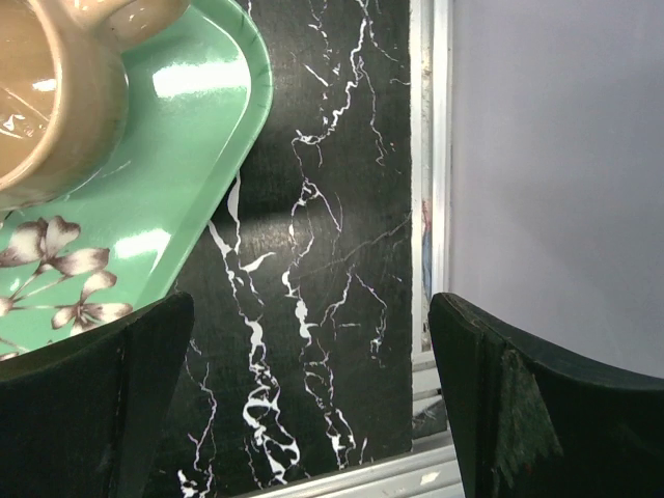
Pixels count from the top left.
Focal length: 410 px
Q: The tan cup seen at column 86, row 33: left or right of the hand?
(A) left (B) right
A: A
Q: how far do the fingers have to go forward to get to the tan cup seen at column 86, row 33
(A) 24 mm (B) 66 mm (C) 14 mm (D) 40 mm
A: B
